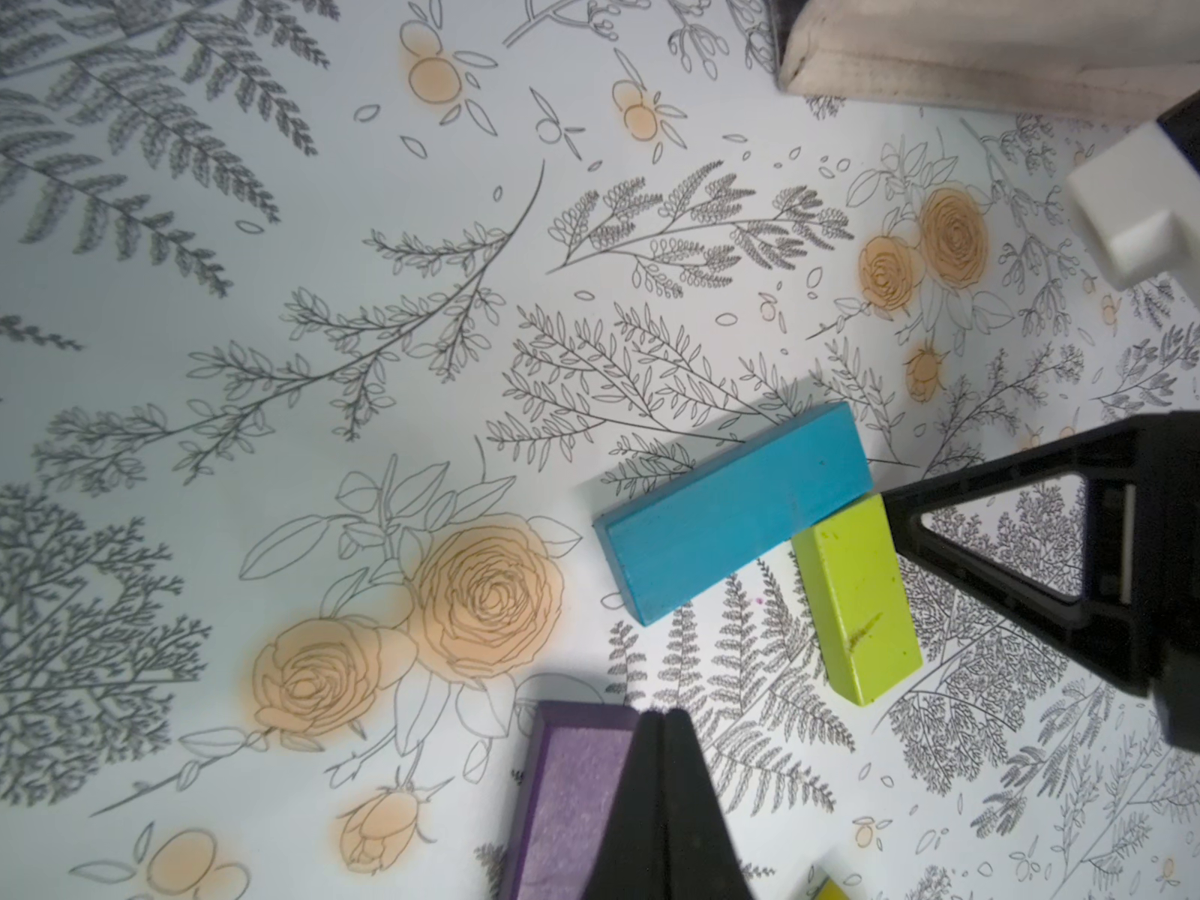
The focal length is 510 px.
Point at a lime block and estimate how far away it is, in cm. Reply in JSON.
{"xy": [859, 607], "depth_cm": 16.5}
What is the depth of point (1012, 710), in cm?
21.4
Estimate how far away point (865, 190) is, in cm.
18.7
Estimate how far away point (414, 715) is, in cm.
12.9
